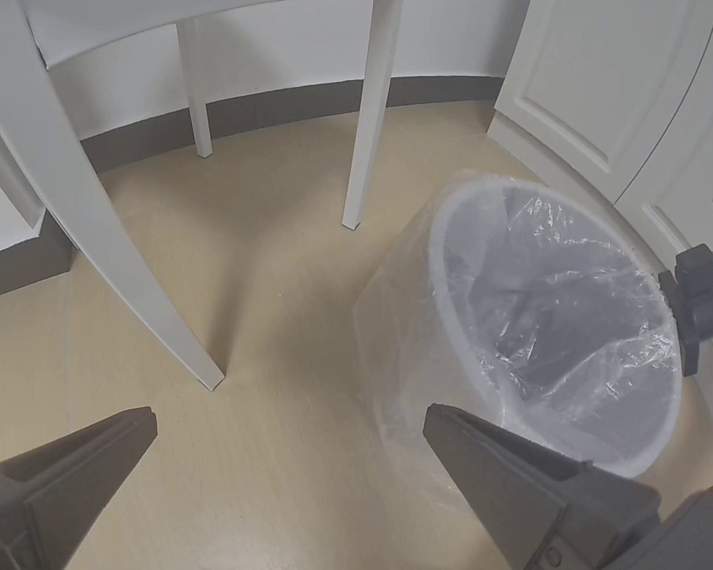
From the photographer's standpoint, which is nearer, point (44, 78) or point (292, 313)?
point (44, 78)

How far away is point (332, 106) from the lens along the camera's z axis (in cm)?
71.2

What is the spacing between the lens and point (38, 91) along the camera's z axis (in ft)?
0.161

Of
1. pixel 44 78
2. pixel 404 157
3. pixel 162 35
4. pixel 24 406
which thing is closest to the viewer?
pixel 44 78

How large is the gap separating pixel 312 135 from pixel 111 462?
73.0 cm

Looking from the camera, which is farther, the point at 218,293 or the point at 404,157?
the point at 404,157

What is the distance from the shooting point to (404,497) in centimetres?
30.6

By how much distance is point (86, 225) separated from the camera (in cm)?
9.5

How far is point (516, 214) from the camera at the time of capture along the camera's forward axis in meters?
0.253

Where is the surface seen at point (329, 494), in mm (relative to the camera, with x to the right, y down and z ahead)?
(-19, 230, 293)

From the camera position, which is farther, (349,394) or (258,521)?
(349,394)

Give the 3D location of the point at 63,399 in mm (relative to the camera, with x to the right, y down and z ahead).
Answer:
(-369, 163, 258)

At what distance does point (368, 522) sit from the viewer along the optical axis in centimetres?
28.5

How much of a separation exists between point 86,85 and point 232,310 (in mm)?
535

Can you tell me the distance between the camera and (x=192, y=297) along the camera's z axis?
0.381 meters

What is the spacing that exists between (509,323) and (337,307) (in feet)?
0.719

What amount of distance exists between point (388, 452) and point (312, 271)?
0.870 ft

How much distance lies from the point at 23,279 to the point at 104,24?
1.722 ft

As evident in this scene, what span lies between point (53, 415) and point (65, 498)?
0.400 m

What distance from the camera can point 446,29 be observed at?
68.0 cm

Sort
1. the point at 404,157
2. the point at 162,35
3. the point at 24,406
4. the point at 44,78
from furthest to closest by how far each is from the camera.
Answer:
the point at 404,157
the point at 162,35
the point at 24,406
the point at 44,78

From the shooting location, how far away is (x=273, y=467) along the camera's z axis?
295 mm

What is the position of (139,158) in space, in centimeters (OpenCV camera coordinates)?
(-47.7, -28.6, 51.9)
